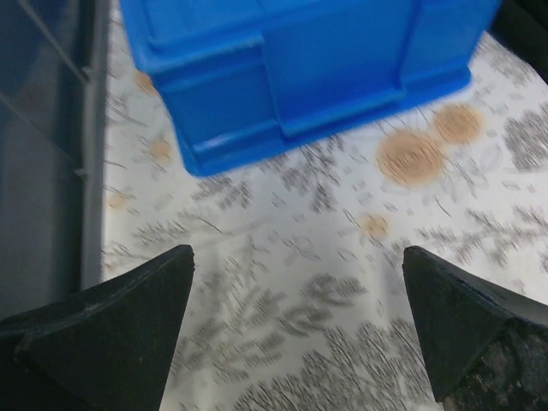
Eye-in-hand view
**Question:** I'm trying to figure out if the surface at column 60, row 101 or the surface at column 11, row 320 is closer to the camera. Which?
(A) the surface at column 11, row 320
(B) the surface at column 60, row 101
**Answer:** A

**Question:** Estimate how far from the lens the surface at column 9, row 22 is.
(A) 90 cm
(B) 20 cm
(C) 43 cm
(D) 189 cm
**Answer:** B

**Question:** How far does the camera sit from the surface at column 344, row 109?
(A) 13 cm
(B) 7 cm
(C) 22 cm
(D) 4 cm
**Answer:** C

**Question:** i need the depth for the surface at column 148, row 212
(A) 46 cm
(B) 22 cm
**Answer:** B

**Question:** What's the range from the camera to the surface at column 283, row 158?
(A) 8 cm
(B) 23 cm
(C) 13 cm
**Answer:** B

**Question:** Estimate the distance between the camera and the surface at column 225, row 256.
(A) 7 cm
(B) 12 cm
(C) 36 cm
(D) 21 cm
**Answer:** D

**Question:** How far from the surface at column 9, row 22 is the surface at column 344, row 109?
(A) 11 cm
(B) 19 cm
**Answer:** B

